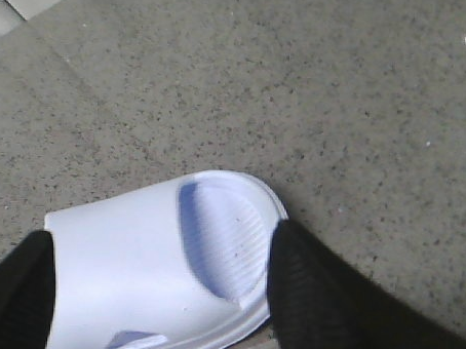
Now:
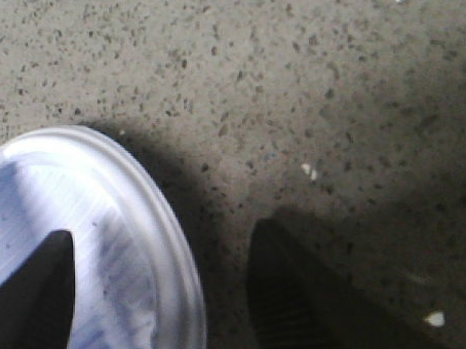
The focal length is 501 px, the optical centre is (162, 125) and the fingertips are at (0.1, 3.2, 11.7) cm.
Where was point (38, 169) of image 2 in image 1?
[209, 190]
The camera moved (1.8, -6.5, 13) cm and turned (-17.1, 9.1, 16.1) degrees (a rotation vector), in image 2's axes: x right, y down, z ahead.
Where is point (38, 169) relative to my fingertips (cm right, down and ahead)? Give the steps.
Same point in image 1: (209, 190)
Lens distortion: small
Without the rotation = (209, 190) rotated by (17.1, -9.1, -16.1) degrees = (125, 37)
Parallax in y = 37 - 169 = -132 px
Pixels from centre = 37 - 125 = -88 px
Depth = (focal length * move down - pixels from centre * move ahead) / parallax = (501 * (-6.5) - (-88) * 13) / (-132) = (-3256.5 - (-1144)) / (-132) = -2112.5 / (-132) = 16.0 cm
Right of the camera = (x - centre x) * depth / focal length = (38 - 162) * 16.0 / 501 = -4.0 cm
Down from the camera = (y - centre y) * depth / focal length = (169 - 125) * 16.0 / 501 = 1.4 cm
From the fingertips = (right, down, depth) - fingertips = (-4.0, 1.4, 16.0) - (0.1, 3.2, 11.7) = (-4.1, -1.8, 4.3) cm
Between the fingers? no
